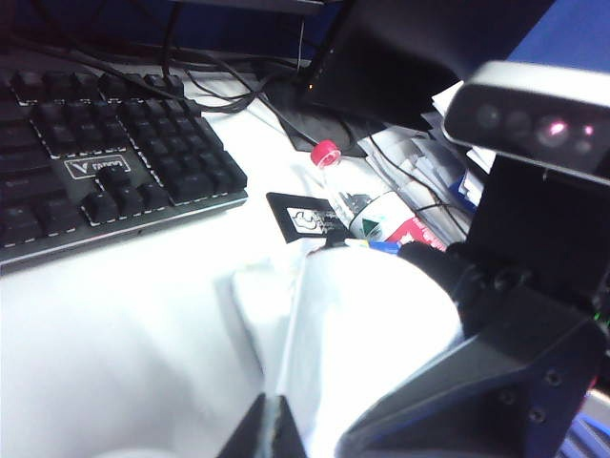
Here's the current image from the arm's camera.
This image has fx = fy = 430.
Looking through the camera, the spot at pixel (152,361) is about 27.3 centimetres away.
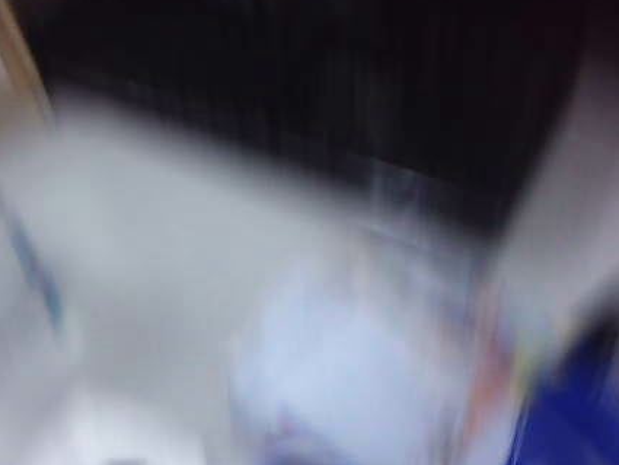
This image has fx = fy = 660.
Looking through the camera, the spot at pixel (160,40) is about 40.8 centimetres away.
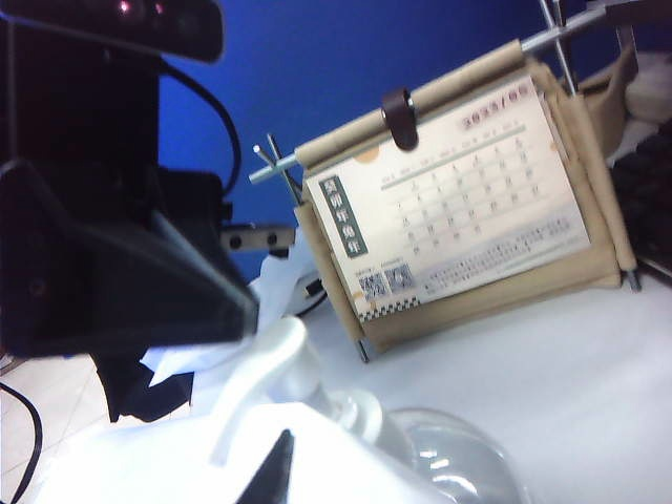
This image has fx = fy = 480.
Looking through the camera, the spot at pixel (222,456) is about 11.4 centimetres away.
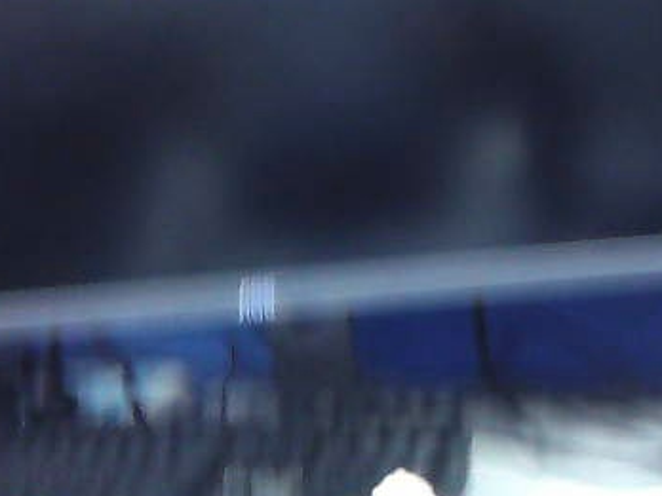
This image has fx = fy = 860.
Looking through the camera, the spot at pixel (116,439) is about 60.0 centimetres away.
